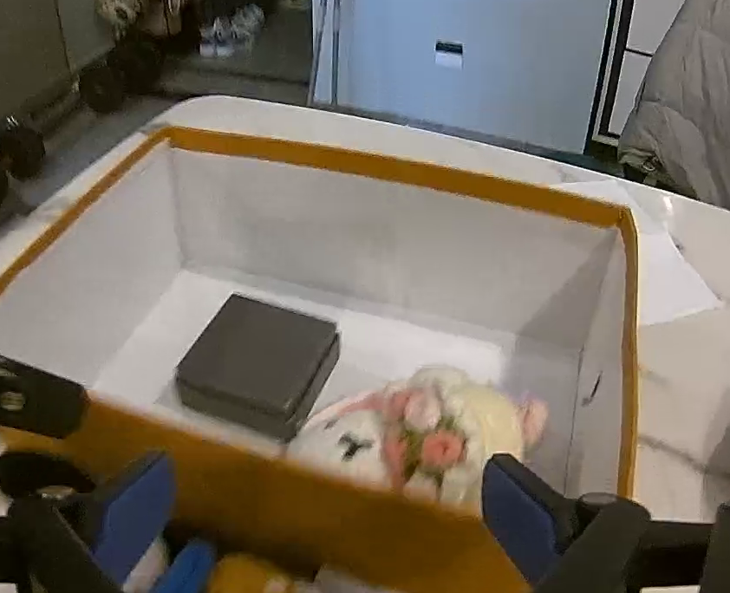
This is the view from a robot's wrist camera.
> Work out how far point 275,375 is from the camera's viewpoint.
~35.8cm
> depth from camera for point 478,124
~200.6cm
> distance from camera to point 17,470?
~23.8cm
> How far is point 368,355 from me, looking through this camera?
~41.6cm
> Which is farther away in this picture, point 226,231 or point 101,57?
Point 101,57
> How far would I have to move to get from point 101,57 to point 275,375 in a straight line?
~281.2cm
> depth from camera for point 431,582
~24.4cm
> Please give distance of point 368,355 from point 478,124.
~173.2cm
